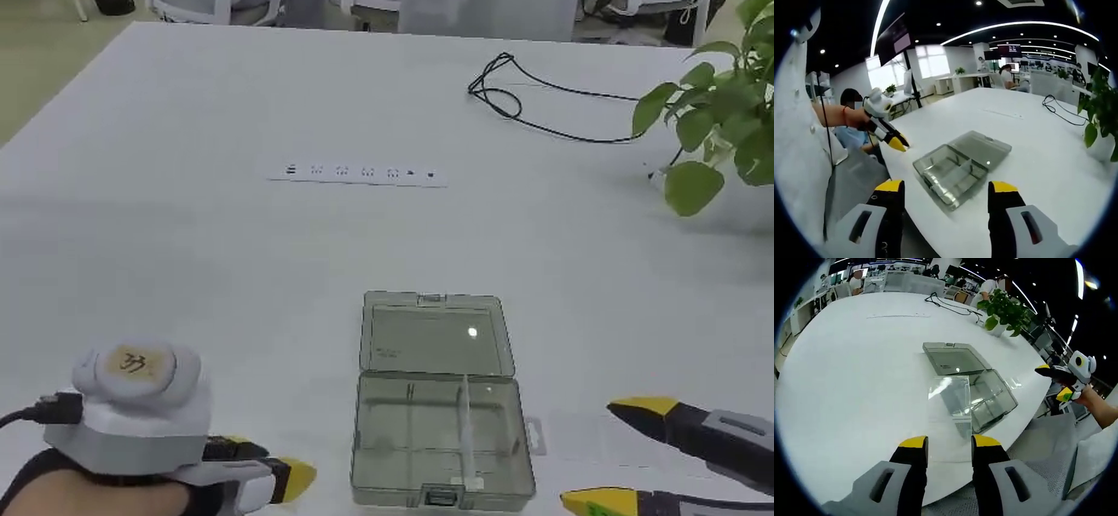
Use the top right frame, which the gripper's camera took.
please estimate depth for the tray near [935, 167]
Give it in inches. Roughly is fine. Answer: 13 in.
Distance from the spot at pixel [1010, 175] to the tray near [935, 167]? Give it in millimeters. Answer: That's roughly 208 mm.
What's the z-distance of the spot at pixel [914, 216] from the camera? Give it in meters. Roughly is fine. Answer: Maybe 0.19 m.
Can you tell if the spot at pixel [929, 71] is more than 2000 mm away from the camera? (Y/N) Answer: Y
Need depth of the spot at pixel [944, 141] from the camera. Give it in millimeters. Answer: 436 mm or so.
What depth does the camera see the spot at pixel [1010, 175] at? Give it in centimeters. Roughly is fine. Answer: Around 24 cm.
